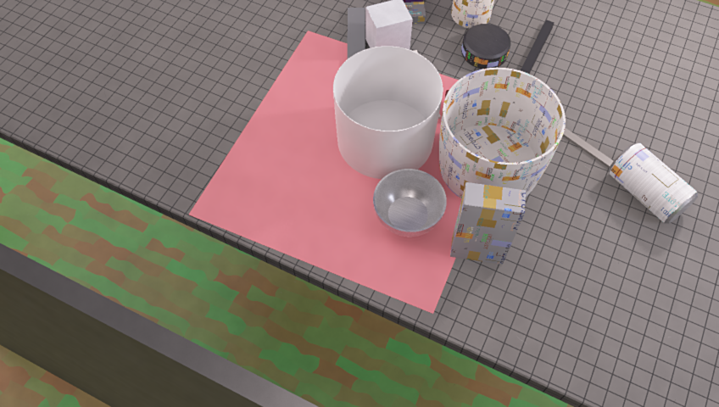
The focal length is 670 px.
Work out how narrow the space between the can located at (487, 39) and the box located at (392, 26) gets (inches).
3.7 in
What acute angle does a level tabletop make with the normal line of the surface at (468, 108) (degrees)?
4°
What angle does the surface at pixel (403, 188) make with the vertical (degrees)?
41°
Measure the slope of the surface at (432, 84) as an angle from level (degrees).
89°
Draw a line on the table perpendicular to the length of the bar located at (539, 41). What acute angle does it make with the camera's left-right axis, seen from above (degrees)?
27°
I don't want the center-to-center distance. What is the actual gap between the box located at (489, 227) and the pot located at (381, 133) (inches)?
5.0 in
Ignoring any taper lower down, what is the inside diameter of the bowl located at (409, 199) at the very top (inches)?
4.2 in
